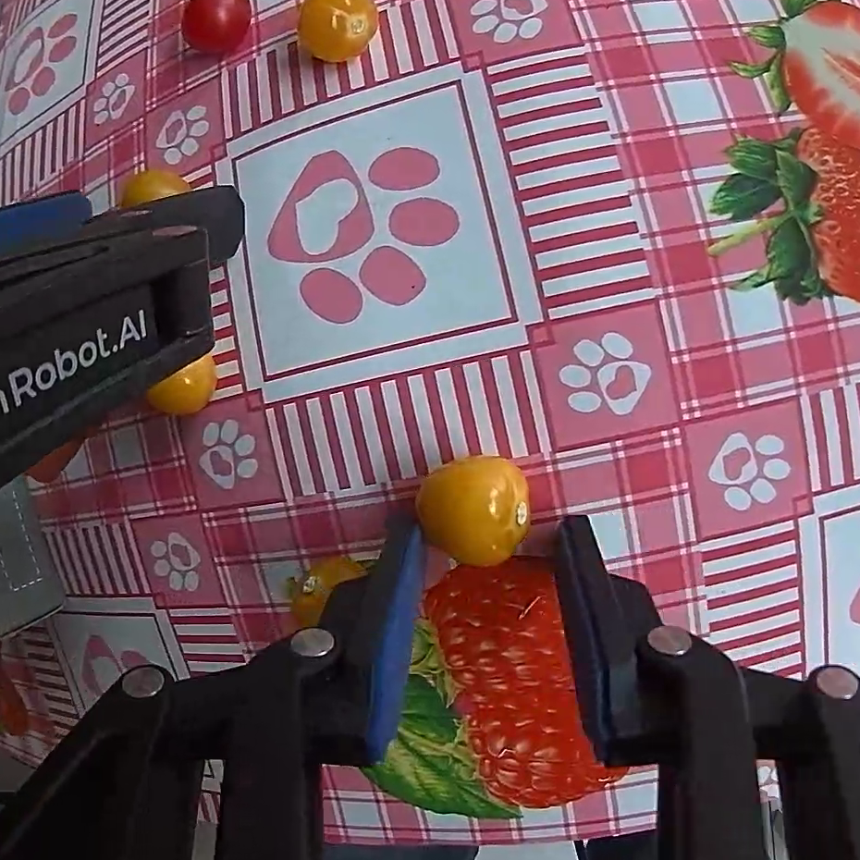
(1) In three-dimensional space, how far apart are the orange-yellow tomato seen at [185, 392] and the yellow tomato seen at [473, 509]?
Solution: Taking depth into account, the orange-yellow tomato seen at [185, 392] and the yellow tomato seen at [473, 509] are 8 centimeters apart.
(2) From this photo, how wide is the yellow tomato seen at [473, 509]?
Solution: Measured across, the yellow tomato seen at [473, 509] comes to 2 centimeters.
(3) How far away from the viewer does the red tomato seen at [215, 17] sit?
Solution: Relative to the camera, the red tomato seen at [215, 17] sits at a depth of 12 centimeters.
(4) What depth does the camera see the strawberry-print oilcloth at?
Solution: The picture puts the strawberry-print oilcloth at a depth of 12 centimeters.
